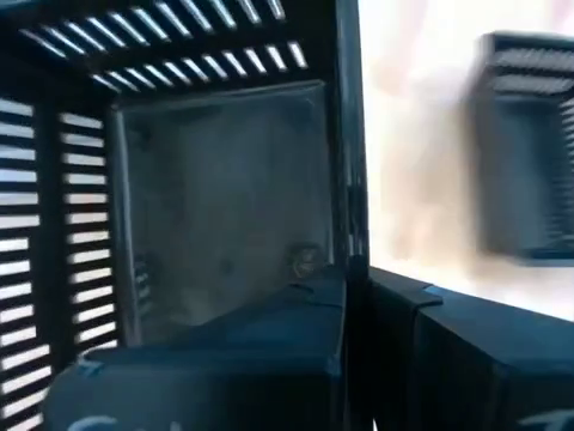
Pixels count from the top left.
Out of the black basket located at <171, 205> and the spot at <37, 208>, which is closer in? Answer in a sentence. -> Out of the black basket located at <171, 205> and the spot at <37, 208>, closest to the camera is the spot at <37, 208>.
